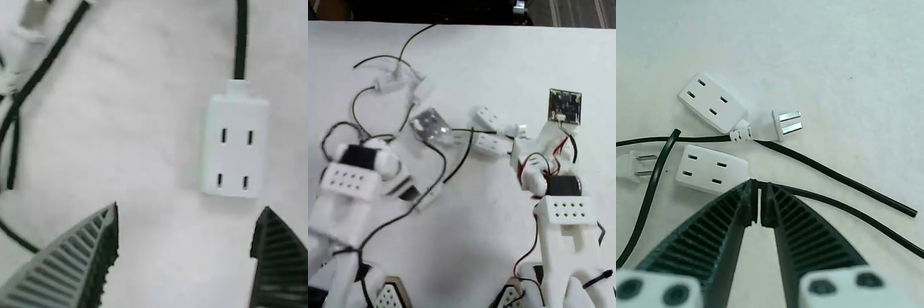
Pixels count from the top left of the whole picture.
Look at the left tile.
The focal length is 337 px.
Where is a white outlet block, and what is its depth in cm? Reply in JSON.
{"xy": [235, 149], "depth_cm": 17.8}
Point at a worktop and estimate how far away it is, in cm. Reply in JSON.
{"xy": [138, 87], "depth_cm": 18.2}
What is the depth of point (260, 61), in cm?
16.8
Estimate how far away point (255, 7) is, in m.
0.164
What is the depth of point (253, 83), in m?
0.171
